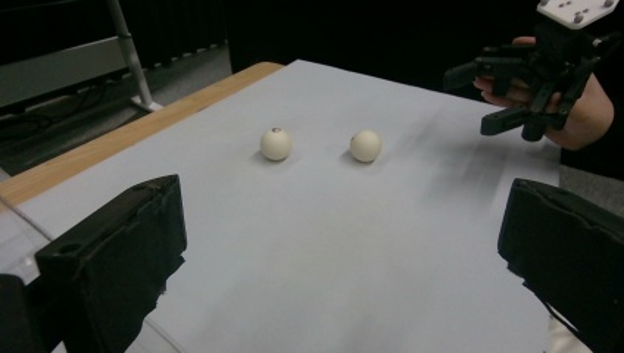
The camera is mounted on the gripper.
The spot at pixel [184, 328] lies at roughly 24.8 centimetres from the camera.
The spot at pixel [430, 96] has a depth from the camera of 56.4 centimetres.
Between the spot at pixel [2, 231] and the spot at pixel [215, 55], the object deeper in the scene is the spot at pixel [215, 55].
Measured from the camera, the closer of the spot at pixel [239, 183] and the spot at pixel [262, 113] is the spot at pixel [239, 183].
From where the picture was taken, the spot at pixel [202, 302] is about 26.5 centimetres away.
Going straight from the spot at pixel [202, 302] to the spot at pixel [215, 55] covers 260.4 centimetres.
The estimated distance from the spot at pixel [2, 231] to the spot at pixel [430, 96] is 60.8 centimetres.
